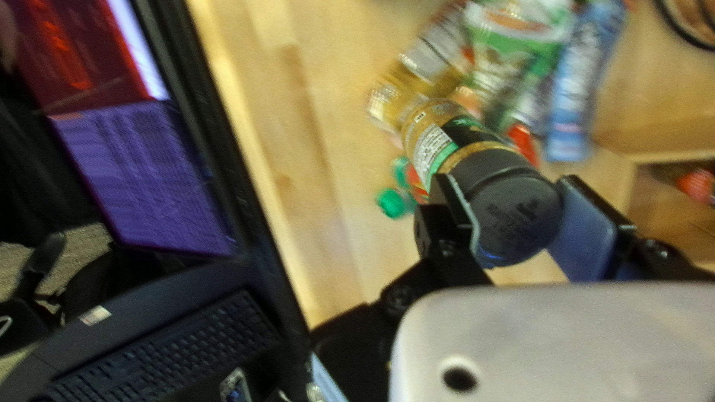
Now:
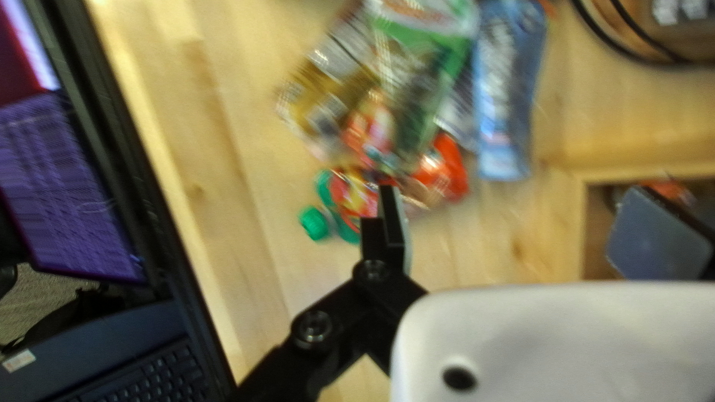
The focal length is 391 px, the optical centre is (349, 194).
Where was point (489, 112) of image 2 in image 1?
[566, 107]
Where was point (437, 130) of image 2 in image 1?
[513, 121]
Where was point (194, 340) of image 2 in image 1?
[281, 304]
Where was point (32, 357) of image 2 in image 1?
[107, 313]
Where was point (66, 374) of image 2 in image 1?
[137, 325]
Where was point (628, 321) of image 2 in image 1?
on the gripper
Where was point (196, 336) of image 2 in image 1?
[283, 301]
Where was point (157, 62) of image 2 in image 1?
[250, 64]
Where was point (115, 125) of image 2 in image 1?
[211, 125]
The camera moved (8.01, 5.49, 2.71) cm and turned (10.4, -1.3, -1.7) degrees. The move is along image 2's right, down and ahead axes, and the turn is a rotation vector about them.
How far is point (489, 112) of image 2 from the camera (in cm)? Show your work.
In image 1: (566, 107)
Lens distortion: small
Corrected for the turn = (566, 107) rotated by (-10.4, 1.3, 1.7) degrees = (574, 185)
Shift in x = 574 - 489 = 85 px
Pixels from centre = 574 - 349 = 225 px
Depth = (focal length * move right - pixels from centre * move ahead) / shift = (391 * 8.01 - 225 * 2.71) / 85 = (3131.91 - 609.75) / 85 = 2522.16 / 85 = 29.7 cm
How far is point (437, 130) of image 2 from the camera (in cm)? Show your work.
In image 1: (513, 121)
Lens distortion: small
Corrected for the turn = (513, 121) rotated by (-10.4, 1.3, 1.7) degrees = (522, 197)
Shift in x = 522 - 437 = 85 px
Pixels from centre = 522 - 349 = 173 px
Depth = (focal length * move right - pixels from centre * move ahead) / shift = (391 * 8.01 - 173 * 2.71) / 85 = (3131.91 - 468.83) / 85 = 2663.08 / 85 = 31.3 cm
